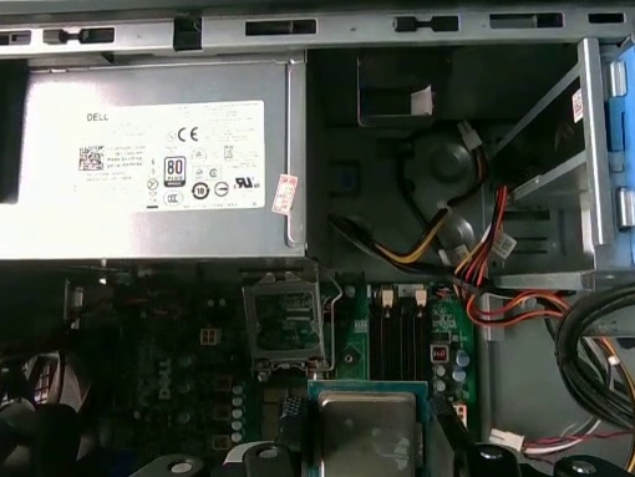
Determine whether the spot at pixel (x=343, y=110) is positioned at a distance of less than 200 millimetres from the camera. no
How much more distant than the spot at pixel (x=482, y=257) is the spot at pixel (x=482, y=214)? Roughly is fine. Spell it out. fifty-one millimetres
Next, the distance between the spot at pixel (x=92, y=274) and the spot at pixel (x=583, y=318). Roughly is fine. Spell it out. two hundred eighty-six millimetres
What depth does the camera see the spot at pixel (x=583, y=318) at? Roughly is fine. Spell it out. two hundred forty-eight millimetres
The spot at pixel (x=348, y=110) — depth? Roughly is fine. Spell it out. three hundred five millimetres
